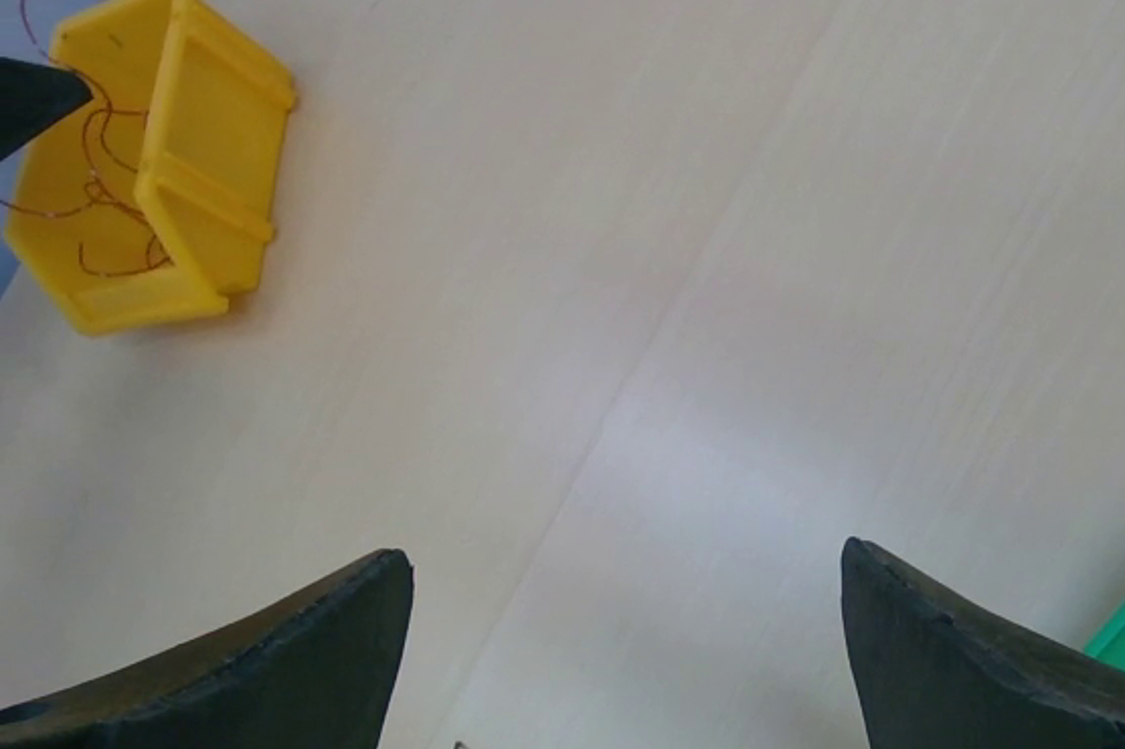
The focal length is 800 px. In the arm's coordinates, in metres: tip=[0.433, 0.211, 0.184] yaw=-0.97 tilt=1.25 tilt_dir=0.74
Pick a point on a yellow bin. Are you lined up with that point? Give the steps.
Yellow bin: pixel (191, 164)
Where the gripper would land if lowered straight down: (811, 646)
Gap right in the picture ≈ -0.283 m
Gap up in the picture ≈ 0.249 m
Picture right, in the arm's axes = (cos(yaw), sin(yaw)) = (cos(-0.97), sin(-0.97)) = (0.565, -0.825)
Picture up, in the arm's axes = (-sin(yaw), cos(yaw)) = (0.825, 0.565)
Move = gap right * picture right + gap up * picture up = -0.283 * (0.565, -0.825) + 0.249 * (0.825, 0.565) = (0.046, 0.374) m
Target = tip + move = (0.433, 0.211) + (0.046, 0.374) = (0.479, 0.585) m
Length of the move = sqrt(0.046^2 + 0.374^2) = 0.377 m
Lined up (within 0.02 m)? 0.377 >= 0.02, so no
